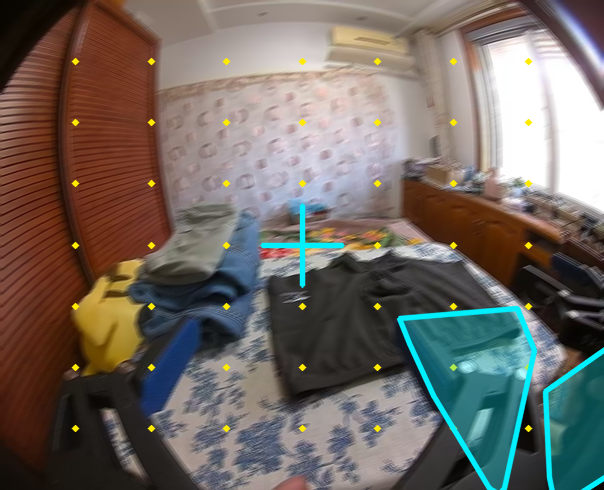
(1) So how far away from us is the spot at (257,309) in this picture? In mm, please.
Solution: I'd estimate 376 mm.
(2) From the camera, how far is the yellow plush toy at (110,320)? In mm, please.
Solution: Depth: 444 mm.
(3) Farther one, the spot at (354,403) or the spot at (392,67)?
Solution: That's the spot at (392,67).
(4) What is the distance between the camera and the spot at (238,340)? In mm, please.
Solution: I'd estimate 310 mm.
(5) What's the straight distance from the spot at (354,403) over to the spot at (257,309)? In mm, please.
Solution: Looks like 221 mm.
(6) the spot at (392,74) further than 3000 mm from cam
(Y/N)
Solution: N.
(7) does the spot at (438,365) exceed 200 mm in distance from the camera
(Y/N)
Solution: N.
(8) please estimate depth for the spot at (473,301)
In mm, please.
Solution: Around 323 mm.
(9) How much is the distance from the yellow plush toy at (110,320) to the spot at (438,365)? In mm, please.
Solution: Around 667 mm, point to point.
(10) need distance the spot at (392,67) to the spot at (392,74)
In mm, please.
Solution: ~83 mm
